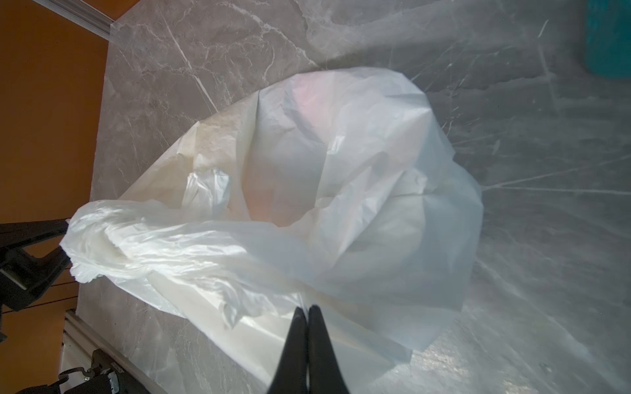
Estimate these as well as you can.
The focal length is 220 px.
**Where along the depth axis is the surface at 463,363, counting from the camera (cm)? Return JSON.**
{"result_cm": 16.8}

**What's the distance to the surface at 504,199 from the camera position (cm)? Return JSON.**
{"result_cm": 16.4}

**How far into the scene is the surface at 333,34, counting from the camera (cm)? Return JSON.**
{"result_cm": 25.1}

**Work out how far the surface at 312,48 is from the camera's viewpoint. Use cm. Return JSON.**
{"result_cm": 26.4}

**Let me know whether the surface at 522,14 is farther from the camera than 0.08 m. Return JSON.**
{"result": true}

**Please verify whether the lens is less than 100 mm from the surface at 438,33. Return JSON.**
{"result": false}

